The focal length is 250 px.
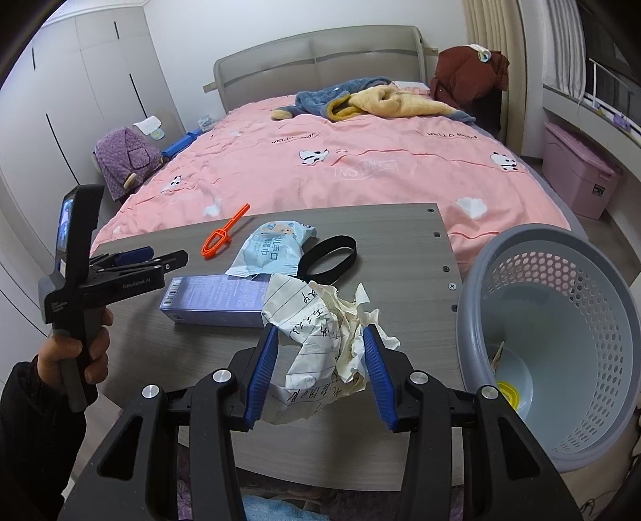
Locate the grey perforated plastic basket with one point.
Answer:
(561, 305)

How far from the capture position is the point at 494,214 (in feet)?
1.226

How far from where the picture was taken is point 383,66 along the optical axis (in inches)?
58.68

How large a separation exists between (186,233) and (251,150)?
0.531 meters

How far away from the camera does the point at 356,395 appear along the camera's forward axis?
0.550ft

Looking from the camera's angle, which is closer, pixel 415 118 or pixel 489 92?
pixel 415 118

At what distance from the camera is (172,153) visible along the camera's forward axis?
4.866ft

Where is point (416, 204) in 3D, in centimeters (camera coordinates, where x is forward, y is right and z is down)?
(29.8, 12.6, -8.3)

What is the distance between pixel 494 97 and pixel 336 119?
1.038m

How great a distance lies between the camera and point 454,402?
64mm

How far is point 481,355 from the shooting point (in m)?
0.141

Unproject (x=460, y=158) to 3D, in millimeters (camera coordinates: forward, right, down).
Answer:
(507, 355, -281)

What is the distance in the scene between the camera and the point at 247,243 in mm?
239

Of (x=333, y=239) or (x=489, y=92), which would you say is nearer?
(x=333, y=239)

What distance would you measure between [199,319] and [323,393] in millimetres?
175

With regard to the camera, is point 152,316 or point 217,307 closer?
point 217,307

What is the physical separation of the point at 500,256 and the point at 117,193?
1.854m

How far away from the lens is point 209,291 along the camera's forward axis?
0.735ft
